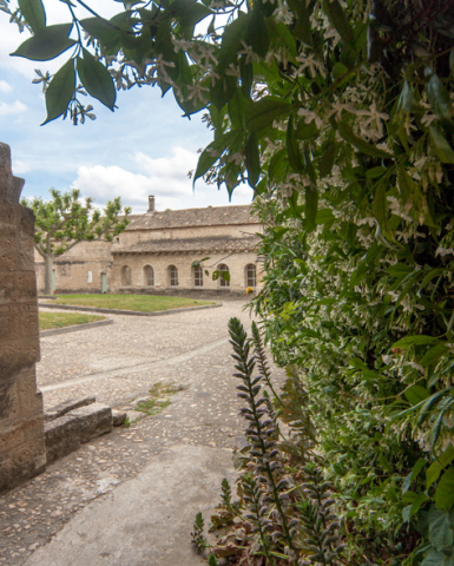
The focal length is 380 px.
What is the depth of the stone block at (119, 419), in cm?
423.8
